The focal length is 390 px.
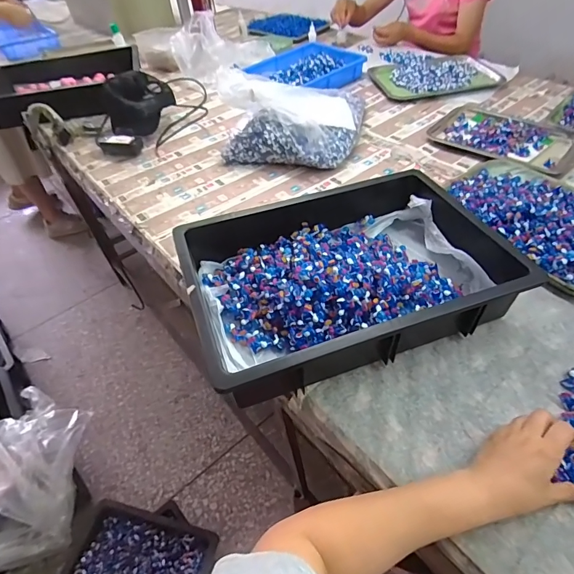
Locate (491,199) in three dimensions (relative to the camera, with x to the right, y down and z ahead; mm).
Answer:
(379, -163, 726)

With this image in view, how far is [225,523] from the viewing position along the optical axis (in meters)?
1.10

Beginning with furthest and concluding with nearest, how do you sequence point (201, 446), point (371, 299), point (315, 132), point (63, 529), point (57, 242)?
point (57, 242) → point (201, 446) → point (63, 529) → point (315, 132) → point (371, 299)

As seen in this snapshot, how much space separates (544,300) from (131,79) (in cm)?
107.8

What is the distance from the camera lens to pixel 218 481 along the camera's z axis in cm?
118.8

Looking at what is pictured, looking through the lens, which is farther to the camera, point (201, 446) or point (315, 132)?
point (201, 446)

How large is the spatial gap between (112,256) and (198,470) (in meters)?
0.98

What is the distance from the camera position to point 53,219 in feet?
6.91

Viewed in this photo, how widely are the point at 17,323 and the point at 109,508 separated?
3.787 feet

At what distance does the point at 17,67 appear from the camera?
133.6cm

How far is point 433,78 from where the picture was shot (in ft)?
4.01

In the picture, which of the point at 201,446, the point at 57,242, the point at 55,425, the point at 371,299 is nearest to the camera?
the point at 371,299

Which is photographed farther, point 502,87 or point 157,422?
point 157,422

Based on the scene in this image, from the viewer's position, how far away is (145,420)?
1347 millimetres

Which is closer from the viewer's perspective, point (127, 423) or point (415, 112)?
point (415, 112)

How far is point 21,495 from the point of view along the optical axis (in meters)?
0.93

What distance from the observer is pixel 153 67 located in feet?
4.88

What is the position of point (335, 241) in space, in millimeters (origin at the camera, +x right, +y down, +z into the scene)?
(87, -81, 701)

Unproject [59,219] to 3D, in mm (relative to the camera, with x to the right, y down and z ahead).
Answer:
(-1239, -367, 2129)

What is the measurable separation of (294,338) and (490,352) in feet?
0.90

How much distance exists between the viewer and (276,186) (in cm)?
87.9

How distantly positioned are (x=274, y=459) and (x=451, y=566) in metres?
0.79

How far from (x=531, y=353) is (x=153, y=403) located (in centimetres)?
122.3
